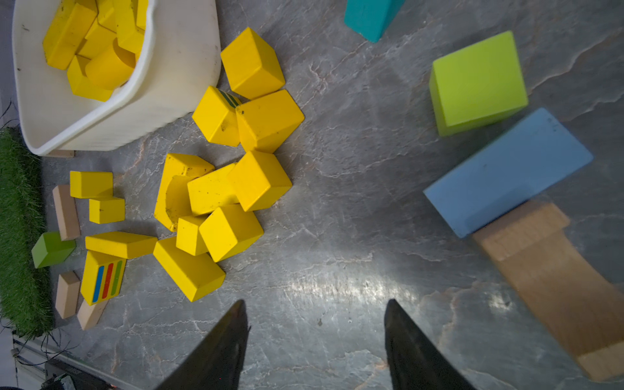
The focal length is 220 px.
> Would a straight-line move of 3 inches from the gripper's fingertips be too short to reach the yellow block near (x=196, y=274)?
yes
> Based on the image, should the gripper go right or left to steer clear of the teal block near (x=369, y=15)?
left
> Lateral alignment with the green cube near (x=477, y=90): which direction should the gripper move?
right
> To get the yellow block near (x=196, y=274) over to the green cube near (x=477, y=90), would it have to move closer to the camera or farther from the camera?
closer
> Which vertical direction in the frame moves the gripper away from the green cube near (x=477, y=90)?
down
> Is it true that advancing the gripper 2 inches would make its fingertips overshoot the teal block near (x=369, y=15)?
no
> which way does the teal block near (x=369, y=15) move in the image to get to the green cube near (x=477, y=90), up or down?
down
